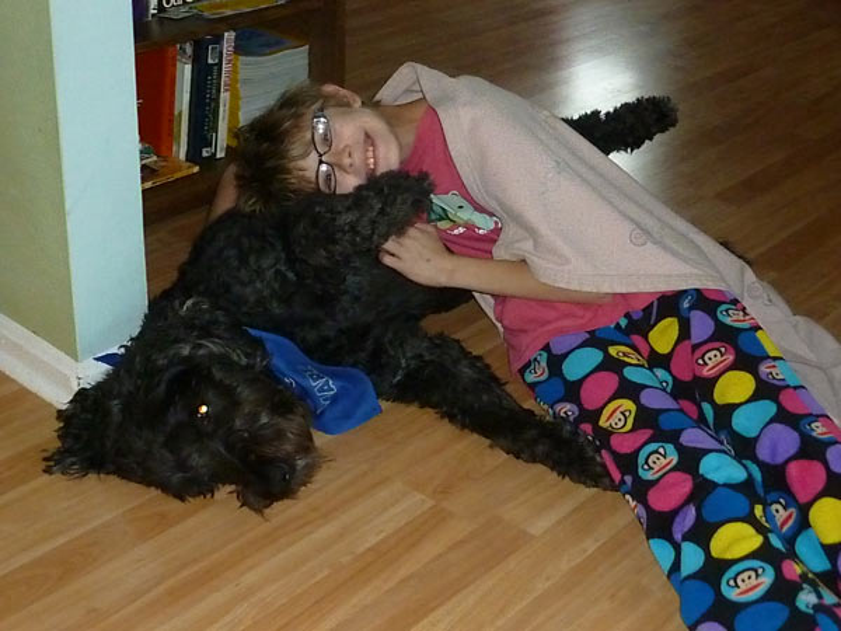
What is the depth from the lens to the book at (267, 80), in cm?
314.8
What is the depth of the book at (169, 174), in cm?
294.5
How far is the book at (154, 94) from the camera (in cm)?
295.1
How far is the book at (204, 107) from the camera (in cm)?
300.2
